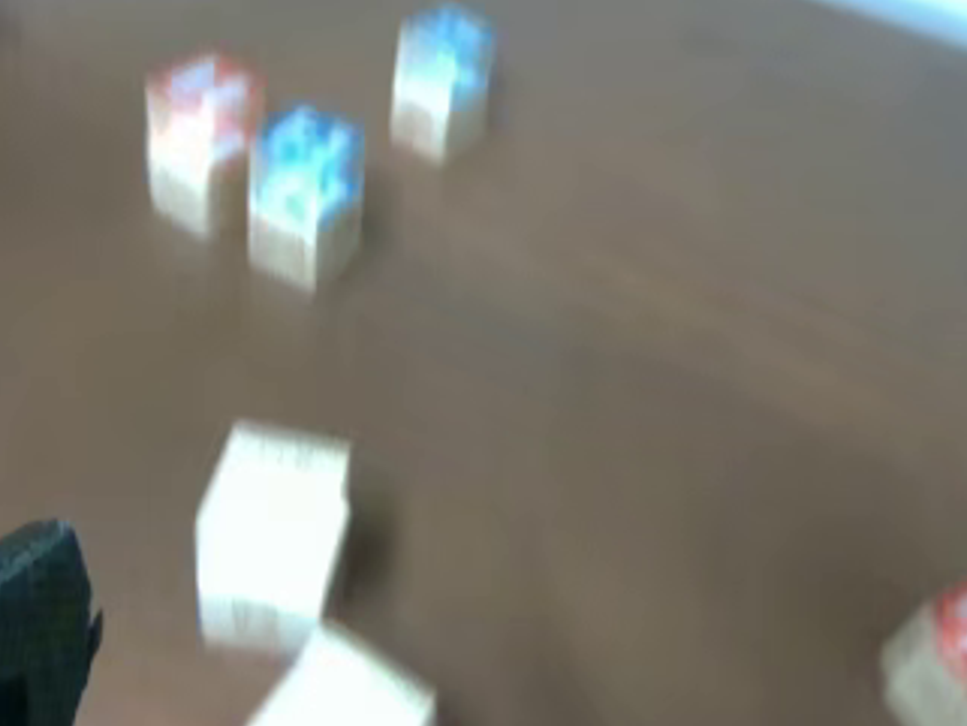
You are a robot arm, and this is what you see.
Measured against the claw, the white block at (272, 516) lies left.
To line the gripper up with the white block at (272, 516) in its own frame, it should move 6.7cm left and 8.7cm down.
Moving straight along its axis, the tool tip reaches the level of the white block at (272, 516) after 11.3cm.
